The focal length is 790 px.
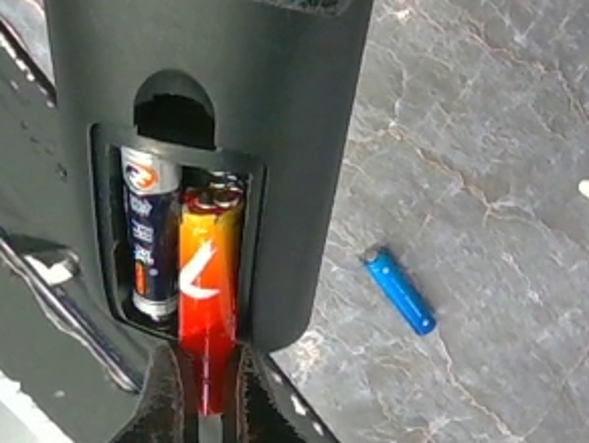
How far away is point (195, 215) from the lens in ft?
0.41

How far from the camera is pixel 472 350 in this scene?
35.0 centimetres

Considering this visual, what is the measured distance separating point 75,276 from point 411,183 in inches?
5.89

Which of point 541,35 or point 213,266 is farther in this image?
point 541,35

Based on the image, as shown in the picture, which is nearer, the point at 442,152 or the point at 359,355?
the point at 442,152

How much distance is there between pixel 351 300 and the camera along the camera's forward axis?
342mm

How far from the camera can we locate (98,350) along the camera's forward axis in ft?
1.18

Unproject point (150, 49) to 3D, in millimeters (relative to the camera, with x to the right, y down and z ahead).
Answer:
(-19, -23, 104)

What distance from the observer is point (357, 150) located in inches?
12.15

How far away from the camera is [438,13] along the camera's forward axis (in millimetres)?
283

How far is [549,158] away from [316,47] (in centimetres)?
22.2

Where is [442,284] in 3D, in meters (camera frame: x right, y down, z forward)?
(0.061, 0.026, 0.335)

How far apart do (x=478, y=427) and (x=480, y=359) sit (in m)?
0.04

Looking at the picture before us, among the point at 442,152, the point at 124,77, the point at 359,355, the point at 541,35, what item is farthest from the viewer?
the point at 359,355

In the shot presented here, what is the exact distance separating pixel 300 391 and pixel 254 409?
0.27 meters

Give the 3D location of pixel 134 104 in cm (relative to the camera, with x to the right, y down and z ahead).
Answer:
(-2.3, -1.6, 11.1)

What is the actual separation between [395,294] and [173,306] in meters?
0.20

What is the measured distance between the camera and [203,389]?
0.452ft

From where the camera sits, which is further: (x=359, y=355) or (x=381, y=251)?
(x=359, y=355)

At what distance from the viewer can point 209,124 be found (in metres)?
0.12

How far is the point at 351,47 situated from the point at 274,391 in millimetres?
50

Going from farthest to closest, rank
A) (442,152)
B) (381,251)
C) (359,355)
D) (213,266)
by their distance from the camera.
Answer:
(359,355)
(381,251)
(442,152)
(213,266)

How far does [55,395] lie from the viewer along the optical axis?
0.37 metres
